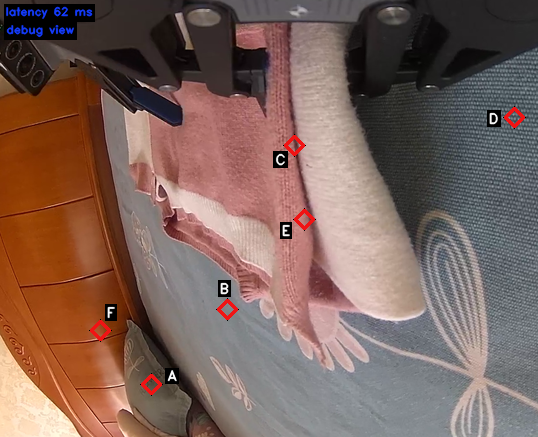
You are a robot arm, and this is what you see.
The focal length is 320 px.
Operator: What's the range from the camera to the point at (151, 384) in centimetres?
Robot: ~83.6 cm.
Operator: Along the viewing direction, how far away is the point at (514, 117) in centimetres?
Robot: ~7.7 cm.
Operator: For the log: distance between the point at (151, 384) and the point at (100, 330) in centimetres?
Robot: ~33.9 cm.
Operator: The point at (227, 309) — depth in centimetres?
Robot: ~35.4 cm.
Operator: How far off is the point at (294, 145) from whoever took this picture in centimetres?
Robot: ~11.0 cm.
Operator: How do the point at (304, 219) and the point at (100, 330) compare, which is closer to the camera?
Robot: The point at (304, 219).
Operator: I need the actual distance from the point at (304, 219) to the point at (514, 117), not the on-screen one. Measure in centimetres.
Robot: ~8.5 cm.
